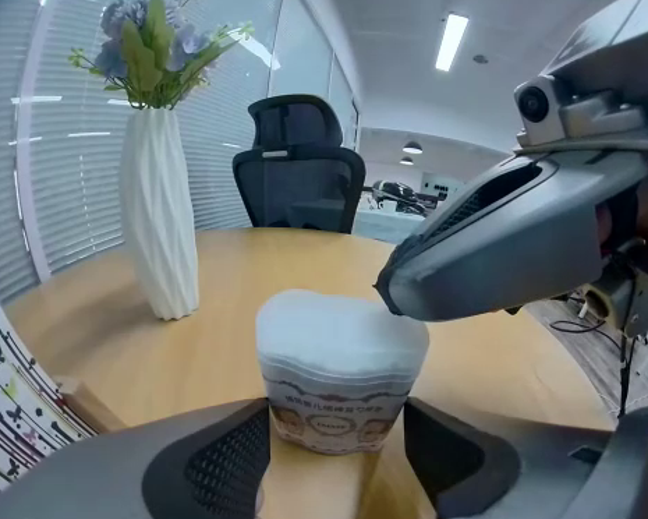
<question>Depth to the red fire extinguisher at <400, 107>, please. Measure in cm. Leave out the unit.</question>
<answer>Can't see any red fire extinguisher.</answer>
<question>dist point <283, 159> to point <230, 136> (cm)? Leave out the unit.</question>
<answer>48.5</answer>
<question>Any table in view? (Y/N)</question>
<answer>Y.</answer>
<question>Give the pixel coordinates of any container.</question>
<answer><333, 410></answer>
